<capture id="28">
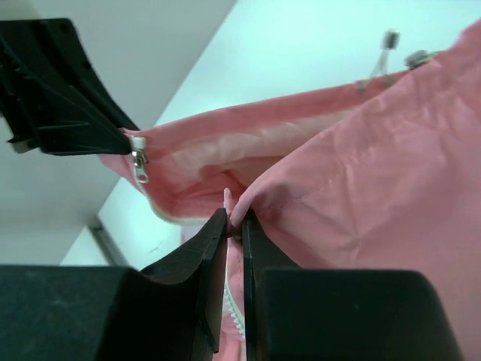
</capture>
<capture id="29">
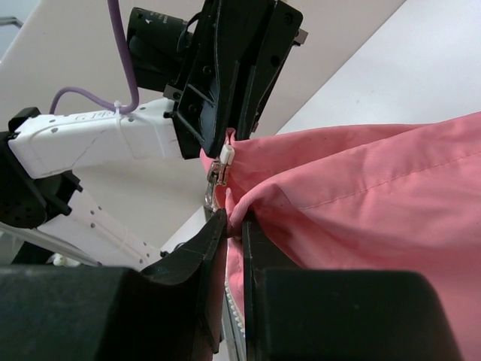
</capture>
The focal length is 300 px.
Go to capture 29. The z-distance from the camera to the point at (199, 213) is 81.6 cm.
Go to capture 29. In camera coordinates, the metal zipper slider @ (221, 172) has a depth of 16.6 cm.
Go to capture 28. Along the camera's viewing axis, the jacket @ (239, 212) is 13.4 cm out.
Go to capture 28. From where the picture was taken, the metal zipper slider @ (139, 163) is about 22.5 cm away.
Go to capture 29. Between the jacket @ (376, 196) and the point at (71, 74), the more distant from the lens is the point at (71, 74).
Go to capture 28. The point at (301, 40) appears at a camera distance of 59.7 cm.
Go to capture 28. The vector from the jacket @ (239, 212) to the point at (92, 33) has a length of 65.4 cm.
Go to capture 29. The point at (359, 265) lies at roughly 16.2 cm from the camera.
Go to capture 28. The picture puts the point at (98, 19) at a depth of 60.5 cm.
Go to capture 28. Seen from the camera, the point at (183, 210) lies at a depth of 24.1 cm.
